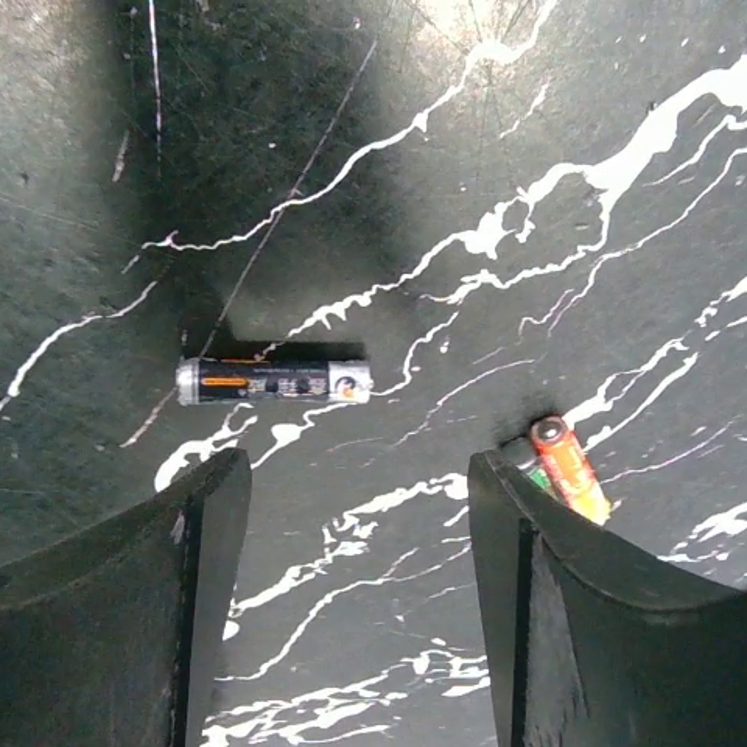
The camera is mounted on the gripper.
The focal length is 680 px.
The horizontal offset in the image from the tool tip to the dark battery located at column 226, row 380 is 28 millimetres to the left.
